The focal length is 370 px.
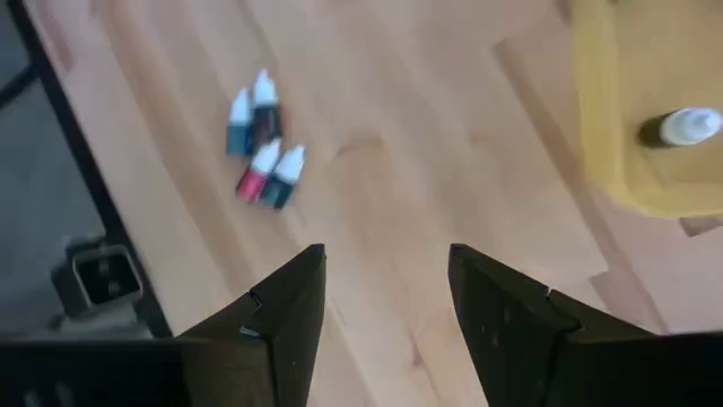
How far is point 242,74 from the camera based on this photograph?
10.89 inches

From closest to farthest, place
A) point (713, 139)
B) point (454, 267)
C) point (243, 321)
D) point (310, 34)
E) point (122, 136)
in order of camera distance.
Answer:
point (243, 321), point (454, 267), point (713, 139), point (310, 34), point (122, 136)

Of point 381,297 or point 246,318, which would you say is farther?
point 381,297

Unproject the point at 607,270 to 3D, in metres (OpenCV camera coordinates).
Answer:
(0.150, 0.042, 0.220)

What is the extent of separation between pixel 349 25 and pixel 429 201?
134 millimetres

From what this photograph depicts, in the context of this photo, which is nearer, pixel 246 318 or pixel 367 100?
pixel 246 318

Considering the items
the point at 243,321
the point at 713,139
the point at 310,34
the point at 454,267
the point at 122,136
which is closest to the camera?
the point at 243,321

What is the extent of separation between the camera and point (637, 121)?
8.35 inches

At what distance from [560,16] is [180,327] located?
356mm

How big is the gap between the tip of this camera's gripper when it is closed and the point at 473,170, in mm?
148

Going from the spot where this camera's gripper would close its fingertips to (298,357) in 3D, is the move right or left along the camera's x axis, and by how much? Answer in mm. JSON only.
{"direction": "left", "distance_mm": 23}

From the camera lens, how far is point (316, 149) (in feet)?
0.867

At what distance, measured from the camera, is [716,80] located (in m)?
0.202

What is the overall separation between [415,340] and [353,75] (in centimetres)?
18.9

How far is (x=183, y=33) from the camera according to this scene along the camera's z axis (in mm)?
288

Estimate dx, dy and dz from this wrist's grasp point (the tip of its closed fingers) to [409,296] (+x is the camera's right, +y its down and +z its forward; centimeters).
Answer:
(2.4, 4.7, 14.3)

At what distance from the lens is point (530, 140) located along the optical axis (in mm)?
228

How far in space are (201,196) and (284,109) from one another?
0.097 meters

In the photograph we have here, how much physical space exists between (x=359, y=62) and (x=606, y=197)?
178mm

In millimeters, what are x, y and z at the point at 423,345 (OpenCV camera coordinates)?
(44, 99, 252)

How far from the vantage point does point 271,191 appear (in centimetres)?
25.7

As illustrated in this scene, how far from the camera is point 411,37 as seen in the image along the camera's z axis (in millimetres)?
243

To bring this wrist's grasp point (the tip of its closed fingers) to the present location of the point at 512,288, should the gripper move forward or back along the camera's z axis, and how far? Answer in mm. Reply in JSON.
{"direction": "back", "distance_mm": 31}

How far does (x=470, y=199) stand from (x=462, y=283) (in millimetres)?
145

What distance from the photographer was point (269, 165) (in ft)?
0.849

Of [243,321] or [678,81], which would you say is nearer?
[243,321]

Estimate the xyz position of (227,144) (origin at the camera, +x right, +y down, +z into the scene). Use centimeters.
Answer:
(-9.4, -4.1, 26.3)
